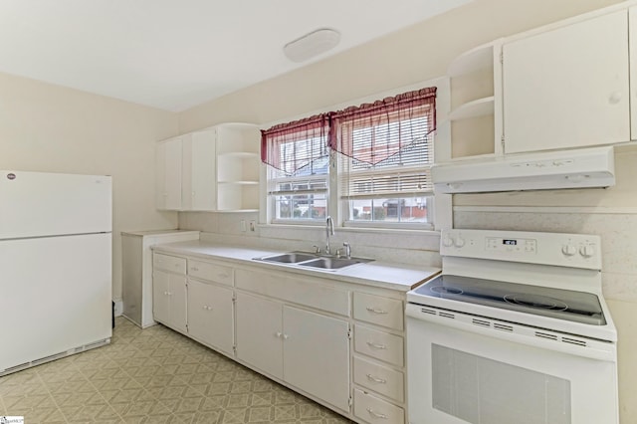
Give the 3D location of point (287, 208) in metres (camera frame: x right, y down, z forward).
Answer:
(-0.32, -0.04, 3.14)

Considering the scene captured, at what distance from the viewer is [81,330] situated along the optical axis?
2.85 m

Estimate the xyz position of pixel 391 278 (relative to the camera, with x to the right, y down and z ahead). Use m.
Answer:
(0.42, 0.38, 1.80)

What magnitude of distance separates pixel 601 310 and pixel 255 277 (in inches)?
77.7

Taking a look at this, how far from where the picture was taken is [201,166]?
3436 millimetres

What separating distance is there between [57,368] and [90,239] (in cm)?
109

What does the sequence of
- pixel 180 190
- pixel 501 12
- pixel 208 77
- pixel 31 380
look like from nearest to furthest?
1. pixel 501 12
2. pixel 31 380
3. pixel 208 77
4. pixel 180 190

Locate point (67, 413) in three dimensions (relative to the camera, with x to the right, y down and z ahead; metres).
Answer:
(-1.64, 1.32, 2.04)

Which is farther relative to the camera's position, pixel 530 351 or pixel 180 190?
pixel 180 190

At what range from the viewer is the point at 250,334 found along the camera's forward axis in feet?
7.92

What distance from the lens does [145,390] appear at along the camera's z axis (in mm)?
2287

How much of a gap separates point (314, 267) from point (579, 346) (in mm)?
1497

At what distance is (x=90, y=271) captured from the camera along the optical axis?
290 centimetres

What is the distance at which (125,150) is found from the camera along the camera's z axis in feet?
12.5

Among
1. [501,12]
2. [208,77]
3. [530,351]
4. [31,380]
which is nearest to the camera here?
[530,351]

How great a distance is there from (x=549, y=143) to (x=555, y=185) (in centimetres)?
23

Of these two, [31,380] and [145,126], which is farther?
[145,126]

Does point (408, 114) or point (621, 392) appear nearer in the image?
point (621, 392)

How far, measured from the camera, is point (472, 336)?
4.52ft

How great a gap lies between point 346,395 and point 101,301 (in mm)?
2508

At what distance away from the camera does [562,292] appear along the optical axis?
1539 mm

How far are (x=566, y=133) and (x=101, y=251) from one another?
363 centimetres

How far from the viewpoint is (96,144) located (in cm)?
355
